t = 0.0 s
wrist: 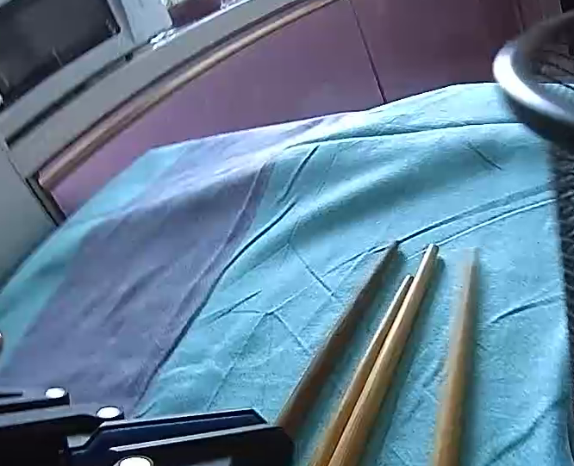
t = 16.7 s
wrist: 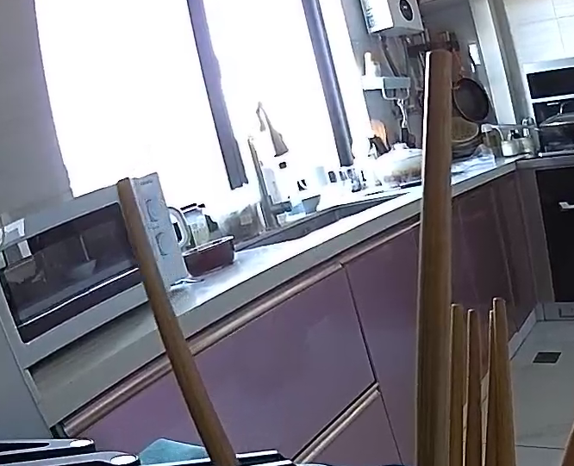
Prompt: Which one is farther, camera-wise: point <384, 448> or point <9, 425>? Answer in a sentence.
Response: Of point <384, 448> and point <9, 425>, the more distant from the viewpoint is point <384, 448>.

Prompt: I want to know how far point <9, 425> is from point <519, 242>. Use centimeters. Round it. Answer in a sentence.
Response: The Euclidean distance from point <9, 425> to point <519, 242> measures 213 cm.

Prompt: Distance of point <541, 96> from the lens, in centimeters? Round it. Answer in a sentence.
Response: Seen from the camera, point <541, 96> lies at a depth of 241 cm.

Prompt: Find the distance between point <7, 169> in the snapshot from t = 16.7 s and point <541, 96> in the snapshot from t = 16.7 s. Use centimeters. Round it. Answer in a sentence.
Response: A straight line from point <7, 169> in the snapshot from t = 16.7 s to point <541, 96> in the snapshot from t = 16.7 s would be 232 cm long.

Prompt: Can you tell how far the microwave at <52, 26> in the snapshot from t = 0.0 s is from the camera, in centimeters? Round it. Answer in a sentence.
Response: Measured from the camera, the microwave at <52, 26> in the snapshot from t = 0.0 s is 79 cm away.

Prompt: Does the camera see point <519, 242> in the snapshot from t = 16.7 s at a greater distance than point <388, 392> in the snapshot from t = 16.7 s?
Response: Yes.

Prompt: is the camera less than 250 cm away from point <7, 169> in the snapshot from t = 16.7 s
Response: Yes.

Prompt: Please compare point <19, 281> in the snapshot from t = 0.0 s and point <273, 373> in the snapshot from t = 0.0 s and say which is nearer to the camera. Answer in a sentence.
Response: Looking at point <19, 281> in the snapshot from t = 0.0 s and point <273, 373> in the snapshot from t = 0.0 s, what sits nearer the lens is point <273, 373> in the snapshot from t = 0.0 s.

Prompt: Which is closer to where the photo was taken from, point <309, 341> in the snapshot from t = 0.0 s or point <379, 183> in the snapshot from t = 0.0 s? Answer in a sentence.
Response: Depth-wise, of point <309, 341> in the snapshot from t = 0.0 s and point <379, 183> in the snapshot from t = 0.0 s, the nearer is point <309, 341> in the snapshot from t = 0.0 s.

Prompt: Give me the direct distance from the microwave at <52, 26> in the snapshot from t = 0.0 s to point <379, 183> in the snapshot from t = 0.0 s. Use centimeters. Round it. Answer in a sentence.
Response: The distance of the microwave at <52, 26> in the snapshot from t = 0.0 s from point <379, 183> in the snapshot from t = 0.0 s is about 78 cm.

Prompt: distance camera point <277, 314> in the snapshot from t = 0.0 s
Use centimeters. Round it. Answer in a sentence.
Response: The z-distance from the camera to point <277, 314> in the snapshot from t = 0.0 s is 20 cm.

